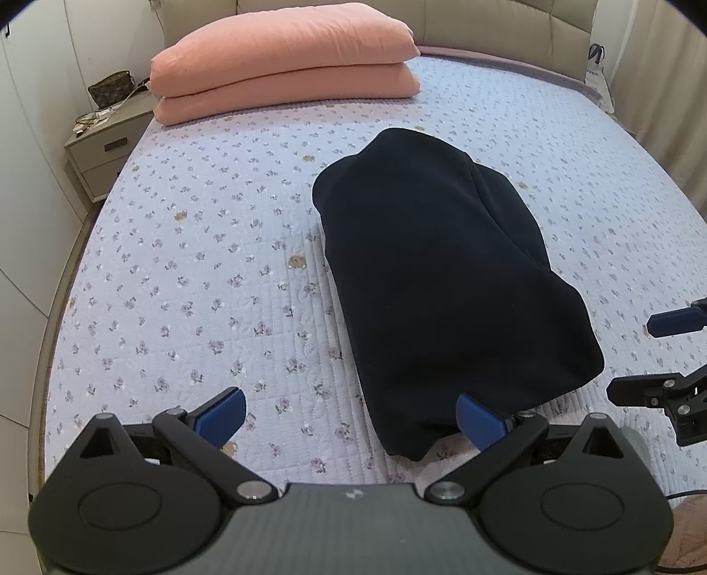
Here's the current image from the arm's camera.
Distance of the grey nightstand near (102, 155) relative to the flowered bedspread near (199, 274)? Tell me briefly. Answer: 123.3 cm
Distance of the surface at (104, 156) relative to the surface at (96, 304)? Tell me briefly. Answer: 117.0 cm
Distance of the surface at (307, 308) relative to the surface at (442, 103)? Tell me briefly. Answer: 56.9 cm
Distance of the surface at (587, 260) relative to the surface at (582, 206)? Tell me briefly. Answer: 13.7 cm
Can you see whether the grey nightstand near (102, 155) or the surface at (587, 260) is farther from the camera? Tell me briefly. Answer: The grey nightstand near (102, 155), I'd say.
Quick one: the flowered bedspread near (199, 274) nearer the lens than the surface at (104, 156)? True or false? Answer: True
